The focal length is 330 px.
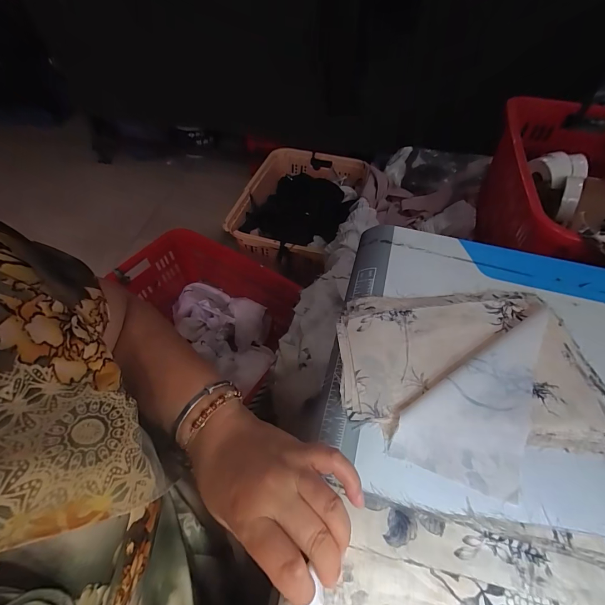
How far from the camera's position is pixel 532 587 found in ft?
0.786

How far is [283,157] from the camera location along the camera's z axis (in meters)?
1.349

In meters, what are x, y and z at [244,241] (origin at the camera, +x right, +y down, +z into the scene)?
(-0.194, -0.212, 1.105)

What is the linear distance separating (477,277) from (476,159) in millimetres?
856

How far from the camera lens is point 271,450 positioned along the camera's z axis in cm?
24.4

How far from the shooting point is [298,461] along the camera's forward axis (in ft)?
0.776

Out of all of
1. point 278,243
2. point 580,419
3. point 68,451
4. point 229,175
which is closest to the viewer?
point 68,451

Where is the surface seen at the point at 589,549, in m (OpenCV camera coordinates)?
(0.215, 0.184, 0.256)

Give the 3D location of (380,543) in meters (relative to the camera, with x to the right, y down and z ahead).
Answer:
(0.058, 0.178, 0.252)

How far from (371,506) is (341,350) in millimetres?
138

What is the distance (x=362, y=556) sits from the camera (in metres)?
0.246

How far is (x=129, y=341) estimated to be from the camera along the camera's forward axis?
12.65 inches

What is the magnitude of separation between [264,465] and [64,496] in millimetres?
114

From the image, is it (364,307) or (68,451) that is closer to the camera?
(68,451)

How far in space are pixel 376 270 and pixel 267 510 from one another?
29.4 cm

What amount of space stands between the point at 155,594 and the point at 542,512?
0.297m

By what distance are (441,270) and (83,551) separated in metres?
0.411

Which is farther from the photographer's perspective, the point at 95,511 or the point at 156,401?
the point at 156,401

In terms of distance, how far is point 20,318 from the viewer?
0.191m

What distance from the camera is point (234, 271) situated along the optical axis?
1082 millimetres

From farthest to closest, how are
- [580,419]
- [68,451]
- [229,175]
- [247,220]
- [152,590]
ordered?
[229,175]
[247,220]
[580,419]
[152,590]
[68,451]

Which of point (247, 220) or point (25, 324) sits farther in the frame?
point (247, 220)

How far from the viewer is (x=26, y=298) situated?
197mm
